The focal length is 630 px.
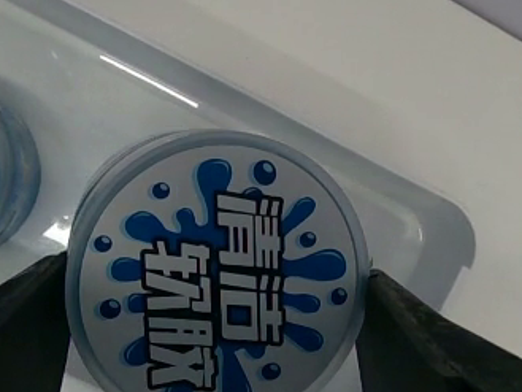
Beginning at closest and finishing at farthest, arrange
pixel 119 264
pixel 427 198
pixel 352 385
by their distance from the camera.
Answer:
pixel 119 264, pixel 427 198, pixel 352 385

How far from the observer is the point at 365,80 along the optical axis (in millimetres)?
253

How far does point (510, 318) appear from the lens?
0.258 m

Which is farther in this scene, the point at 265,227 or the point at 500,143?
the point at 500,143

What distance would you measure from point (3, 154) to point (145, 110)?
6.8 centimetres

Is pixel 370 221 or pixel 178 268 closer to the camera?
pixel 178 268

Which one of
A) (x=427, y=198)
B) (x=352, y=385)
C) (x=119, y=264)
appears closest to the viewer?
(x=119, y=264)

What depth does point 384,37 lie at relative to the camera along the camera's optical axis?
0.837 ft

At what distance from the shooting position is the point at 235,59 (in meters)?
0.245

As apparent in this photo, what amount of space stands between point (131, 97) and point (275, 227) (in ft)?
0.420

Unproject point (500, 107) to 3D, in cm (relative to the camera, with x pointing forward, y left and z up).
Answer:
(26.1, -9.9, 3.7)

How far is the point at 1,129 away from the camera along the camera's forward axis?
0.611ft

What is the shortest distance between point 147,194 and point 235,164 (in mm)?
18

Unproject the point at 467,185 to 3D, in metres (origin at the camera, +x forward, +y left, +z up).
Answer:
(0.258, -0.084, 0.004)

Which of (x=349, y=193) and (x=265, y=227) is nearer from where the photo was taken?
(x=265, y=227)

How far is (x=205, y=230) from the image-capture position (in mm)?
124

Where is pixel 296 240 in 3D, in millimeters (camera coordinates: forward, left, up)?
(129, -7, -9)

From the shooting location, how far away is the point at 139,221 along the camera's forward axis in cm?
12.1

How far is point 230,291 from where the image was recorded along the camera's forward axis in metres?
0.126

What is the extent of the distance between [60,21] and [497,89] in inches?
6.92

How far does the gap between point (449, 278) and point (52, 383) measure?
5.69 inches

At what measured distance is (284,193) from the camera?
5.01 inches

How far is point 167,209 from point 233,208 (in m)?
0.013
